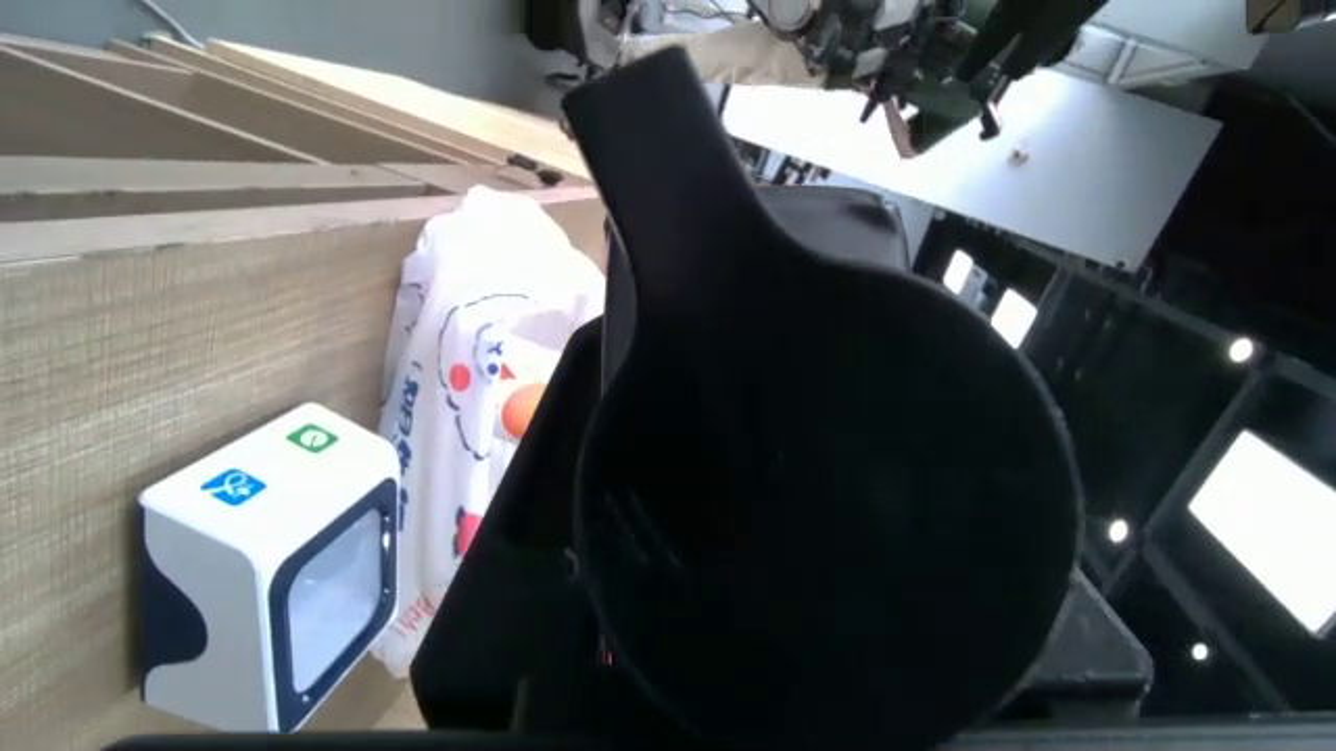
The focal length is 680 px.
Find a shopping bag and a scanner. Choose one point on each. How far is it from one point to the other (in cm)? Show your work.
Shopping bag: pixel (491, 313), depth ≈ 36.0 cm
Scanner: pixel (274, 585), depth ≈ 25.6 cm
Gap in the image plane ≈ 12.5 cm
Depth gap = 36.0 − 25.6 = 10.4 cm
Distance = √(gap in the image plane² + depth gap²) = √(12.5² + 10.4²) = 16.3 cm
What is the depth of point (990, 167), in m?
3.77
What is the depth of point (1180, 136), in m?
3.49
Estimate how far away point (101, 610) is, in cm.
25.7
